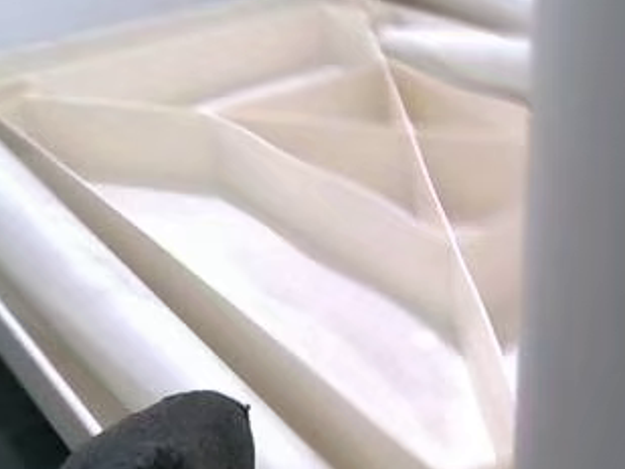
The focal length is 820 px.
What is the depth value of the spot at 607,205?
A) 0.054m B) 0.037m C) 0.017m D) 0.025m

A) 0.054m

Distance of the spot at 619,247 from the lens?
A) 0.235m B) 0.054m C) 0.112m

B) 0.054m

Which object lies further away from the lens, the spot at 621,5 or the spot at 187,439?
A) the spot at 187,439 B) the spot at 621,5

A) the spot at 187,439

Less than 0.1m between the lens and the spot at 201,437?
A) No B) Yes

B) Yes

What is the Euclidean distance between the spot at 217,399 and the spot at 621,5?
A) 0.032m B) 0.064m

B) 0.064m

